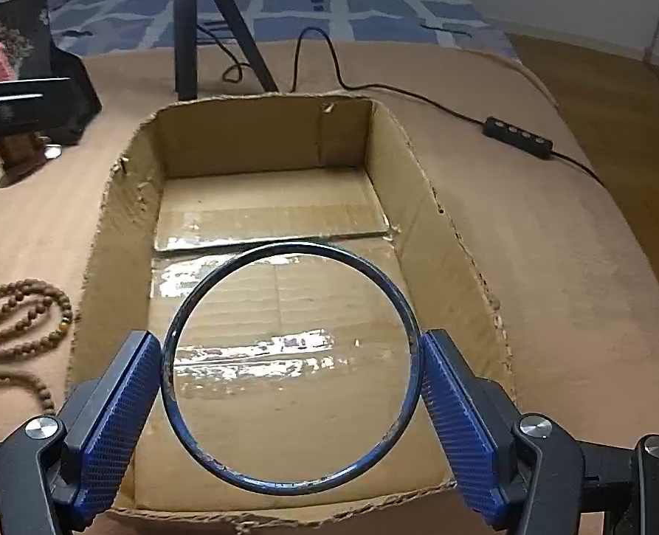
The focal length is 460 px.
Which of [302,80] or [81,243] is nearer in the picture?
[81,243]

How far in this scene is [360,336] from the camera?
24.6cm

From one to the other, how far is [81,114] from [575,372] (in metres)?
0.461

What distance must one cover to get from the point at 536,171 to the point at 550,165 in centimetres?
2.2

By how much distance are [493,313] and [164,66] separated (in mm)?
469

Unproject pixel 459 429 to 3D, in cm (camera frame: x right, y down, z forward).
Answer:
(2.7, 3.4, 8.7)

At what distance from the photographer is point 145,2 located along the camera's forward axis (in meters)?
0.688

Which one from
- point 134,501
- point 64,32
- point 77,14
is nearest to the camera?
point 134,501

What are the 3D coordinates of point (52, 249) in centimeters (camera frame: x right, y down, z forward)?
(-19.8, -0.8, 28.2)

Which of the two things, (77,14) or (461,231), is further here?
(77,14)

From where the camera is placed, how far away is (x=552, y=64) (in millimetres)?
1333

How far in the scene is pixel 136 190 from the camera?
26.6 cm

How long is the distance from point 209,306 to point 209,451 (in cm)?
8.8

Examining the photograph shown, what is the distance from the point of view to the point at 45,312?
242 millimetres

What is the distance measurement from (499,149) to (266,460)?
0.326m

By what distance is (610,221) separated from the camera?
33.0 centimetres

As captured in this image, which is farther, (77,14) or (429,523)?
(77,14)

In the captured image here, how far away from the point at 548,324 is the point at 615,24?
6.085 ft

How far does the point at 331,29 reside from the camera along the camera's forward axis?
0.586m

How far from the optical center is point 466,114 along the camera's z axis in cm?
42.0

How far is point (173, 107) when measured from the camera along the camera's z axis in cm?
28.6

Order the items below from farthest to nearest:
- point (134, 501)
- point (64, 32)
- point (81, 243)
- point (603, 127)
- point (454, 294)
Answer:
point (603, 127), point (64, 32), point (81, 243), point (454, 294), point (134, 501)

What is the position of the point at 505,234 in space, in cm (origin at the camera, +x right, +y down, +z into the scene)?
(12.8, -2.2, 31.2)
